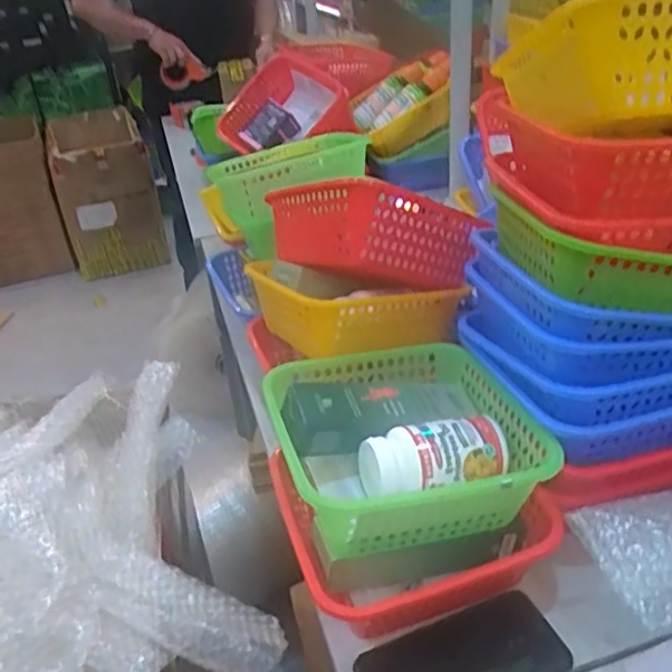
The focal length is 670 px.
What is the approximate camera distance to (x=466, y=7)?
1155mm

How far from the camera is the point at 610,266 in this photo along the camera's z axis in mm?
526

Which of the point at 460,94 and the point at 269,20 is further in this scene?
the point at 269,20

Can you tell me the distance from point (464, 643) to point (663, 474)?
0.240 meters

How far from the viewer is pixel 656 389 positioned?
55.8cm

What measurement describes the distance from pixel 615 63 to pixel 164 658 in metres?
0.605

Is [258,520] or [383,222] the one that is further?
[258,520]

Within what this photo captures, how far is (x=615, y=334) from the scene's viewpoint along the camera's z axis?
541 millimetres

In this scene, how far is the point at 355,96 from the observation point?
153.3 centimetres

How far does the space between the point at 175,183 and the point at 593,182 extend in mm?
2321

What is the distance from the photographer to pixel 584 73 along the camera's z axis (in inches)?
20.39

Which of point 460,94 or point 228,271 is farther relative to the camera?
point 460,94

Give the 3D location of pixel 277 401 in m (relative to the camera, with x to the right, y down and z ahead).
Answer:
(-0.054, 0.061, 0.621)

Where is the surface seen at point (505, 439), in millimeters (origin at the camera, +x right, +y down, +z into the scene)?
(153, 93, 604)

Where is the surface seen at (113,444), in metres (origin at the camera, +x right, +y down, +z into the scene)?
(-0.274, 0.134, 0.821)

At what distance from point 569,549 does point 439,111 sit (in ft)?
3.361

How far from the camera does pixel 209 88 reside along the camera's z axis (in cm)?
231.0

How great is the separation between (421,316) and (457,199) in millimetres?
553

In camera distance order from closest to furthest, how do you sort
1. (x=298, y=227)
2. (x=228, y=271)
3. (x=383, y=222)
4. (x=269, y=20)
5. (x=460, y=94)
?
(x=383, y=222) → (x=298, y=227) → (x=228, y=271) → (x=460, y=94) → (x=269, y=20)

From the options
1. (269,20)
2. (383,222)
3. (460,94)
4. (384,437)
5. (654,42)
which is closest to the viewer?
(654,42)

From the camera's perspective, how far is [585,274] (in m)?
0.535

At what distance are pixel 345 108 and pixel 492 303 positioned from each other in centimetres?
87.9

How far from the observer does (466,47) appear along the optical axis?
117.1 centimetres
